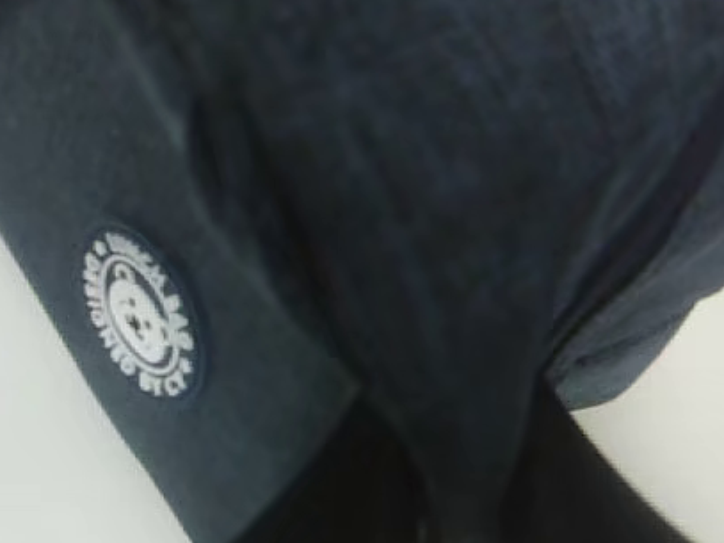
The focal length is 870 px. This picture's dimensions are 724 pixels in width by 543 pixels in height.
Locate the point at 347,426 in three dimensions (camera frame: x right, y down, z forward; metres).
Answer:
(-0.001, 0.017, 0.098)

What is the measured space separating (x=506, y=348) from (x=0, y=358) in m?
0.202

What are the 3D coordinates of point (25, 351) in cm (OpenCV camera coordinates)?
(-9.4, 2.2, 26.1)

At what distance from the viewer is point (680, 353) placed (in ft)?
0.862

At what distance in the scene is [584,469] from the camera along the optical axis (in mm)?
89

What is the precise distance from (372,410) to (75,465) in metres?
0.177

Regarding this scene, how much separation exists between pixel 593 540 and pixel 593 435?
188 millimetres

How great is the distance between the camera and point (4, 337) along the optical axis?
26.2cm

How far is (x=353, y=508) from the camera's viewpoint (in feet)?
0.273

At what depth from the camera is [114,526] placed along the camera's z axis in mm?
250

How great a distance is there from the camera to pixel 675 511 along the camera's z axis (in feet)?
0.826

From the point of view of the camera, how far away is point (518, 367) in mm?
97

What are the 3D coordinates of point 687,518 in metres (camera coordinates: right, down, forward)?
(0.093, 0.070, 0.252)

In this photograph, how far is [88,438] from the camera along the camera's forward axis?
0.255 metres

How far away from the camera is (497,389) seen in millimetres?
96
